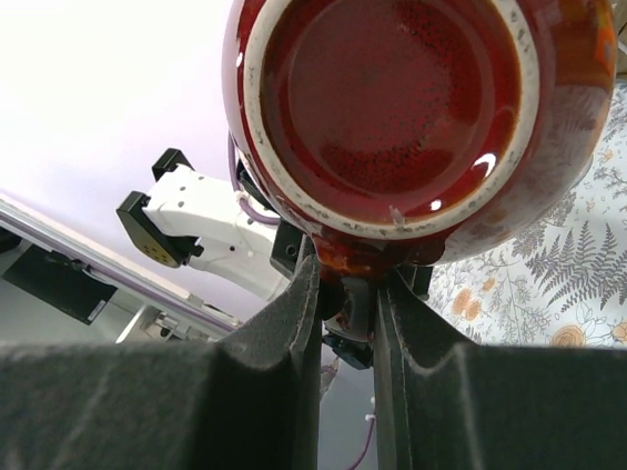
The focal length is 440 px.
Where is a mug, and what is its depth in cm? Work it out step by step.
Location: (417, 83)
Edge pixels: (229, 120), (604, 120)
Size in pixels = 604 - 229 = 375 px
Real size ~ 8.1 cm
Distance = focal length * real size / size in pixels = 440 * 8.1 / 375 = 9.5 cm
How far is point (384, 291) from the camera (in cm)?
10.9
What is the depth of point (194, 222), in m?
0.435
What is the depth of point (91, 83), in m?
0.785
